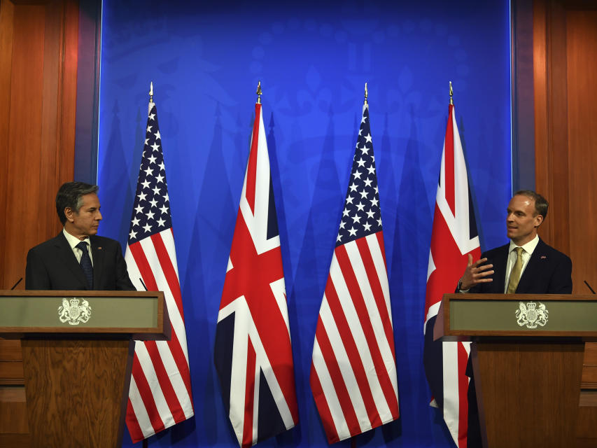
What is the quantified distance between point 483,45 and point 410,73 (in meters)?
0.55

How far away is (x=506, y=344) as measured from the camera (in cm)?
283

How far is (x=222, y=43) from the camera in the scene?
4.99 meters

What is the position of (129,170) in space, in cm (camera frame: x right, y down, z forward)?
(-116, -37, 488)

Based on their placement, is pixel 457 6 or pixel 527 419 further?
pixel 457 6

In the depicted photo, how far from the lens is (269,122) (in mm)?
4905

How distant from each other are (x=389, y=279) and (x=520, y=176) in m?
1.10

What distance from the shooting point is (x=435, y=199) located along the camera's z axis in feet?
15.6

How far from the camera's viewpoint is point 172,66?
16.3 ft

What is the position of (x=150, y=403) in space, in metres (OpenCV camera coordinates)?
(-0.91, 1.10, 4.35)

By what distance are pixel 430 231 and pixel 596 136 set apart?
4.17 ft

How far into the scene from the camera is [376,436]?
15.1 feet

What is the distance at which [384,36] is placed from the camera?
4.98 meters

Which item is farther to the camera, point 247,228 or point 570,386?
point 247,228

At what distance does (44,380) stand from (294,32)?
3.05 m

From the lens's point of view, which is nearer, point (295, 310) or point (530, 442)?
point (530, 442)

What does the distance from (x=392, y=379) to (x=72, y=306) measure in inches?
87.0

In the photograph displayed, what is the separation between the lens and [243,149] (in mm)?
4892

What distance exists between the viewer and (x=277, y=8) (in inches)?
198

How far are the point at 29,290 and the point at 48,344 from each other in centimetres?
30

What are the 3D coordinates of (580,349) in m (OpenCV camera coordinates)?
(1.13, 0.50, 2.83)
